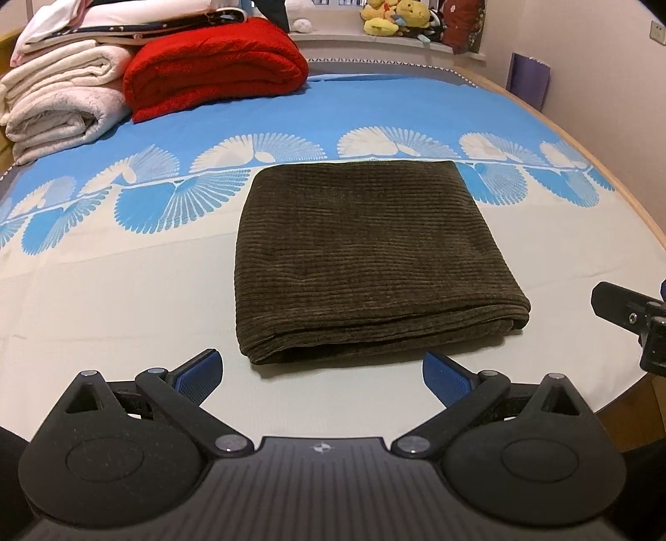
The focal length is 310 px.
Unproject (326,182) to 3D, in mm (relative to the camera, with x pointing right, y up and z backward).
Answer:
(-3, 144, -437)

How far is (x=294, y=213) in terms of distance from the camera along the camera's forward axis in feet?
1.32

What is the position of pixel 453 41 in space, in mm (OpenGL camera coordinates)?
(690, 1321, -1228)

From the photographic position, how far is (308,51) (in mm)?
1215

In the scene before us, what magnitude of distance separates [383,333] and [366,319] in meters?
0.02

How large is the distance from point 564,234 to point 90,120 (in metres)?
1.38

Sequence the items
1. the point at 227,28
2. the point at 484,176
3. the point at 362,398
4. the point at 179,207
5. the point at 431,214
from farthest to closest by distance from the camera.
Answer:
1. the point at 227,28
2. the point at 484,176
3. the point at 179,207
4. the point at 431,214
5. the point at 362,398

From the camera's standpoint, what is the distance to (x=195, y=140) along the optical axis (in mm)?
695

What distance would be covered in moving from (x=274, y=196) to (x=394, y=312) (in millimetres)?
229

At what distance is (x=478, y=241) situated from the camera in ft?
1.35

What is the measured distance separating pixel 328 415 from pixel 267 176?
0.33 meters

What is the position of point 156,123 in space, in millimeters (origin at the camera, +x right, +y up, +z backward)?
(-547, 509, -796)

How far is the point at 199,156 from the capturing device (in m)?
0.64

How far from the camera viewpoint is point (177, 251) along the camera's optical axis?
44.2 centimetres

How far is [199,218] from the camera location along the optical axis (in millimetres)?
492

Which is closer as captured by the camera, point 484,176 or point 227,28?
point 484,176

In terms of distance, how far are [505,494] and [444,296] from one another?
0.31 m

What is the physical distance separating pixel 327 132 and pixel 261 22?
63.0cm

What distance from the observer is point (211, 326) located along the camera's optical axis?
0.36m

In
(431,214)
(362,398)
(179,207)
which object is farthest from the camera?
(179,207)

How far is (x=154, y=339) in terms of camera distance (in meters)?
0.34

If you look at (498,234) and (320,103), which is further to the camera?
(320,103)
